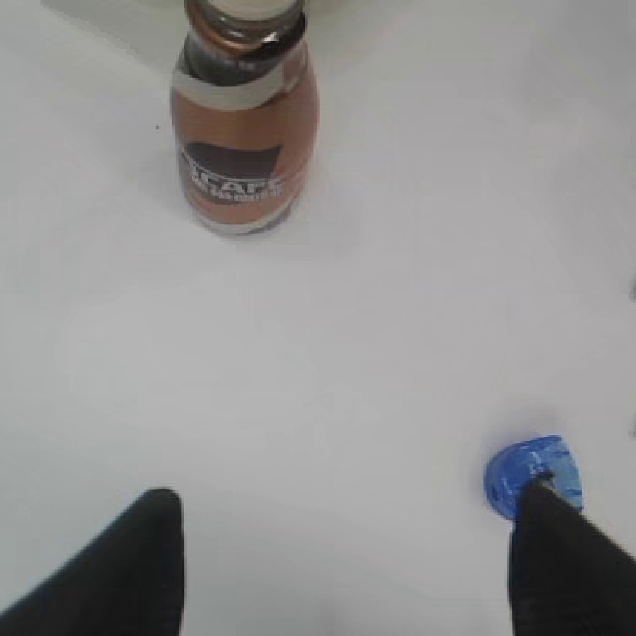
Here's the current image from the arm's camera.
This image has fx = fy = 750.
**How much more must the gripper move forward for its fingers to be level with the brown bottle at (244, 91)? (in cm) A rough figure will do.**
around 16 cm

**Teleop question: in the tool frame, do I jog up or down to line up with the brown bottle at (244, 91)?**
up

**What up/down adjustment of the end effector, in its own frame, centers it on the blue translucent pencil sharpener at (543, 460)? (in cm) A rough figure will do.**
down 10 cm

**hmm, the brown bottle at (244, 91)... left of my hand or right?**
left

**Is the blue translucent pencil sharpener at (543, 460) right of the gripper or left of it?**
right

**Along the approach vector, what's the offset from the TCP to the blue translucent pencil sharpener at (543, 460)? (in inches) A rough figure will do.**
around 8 in

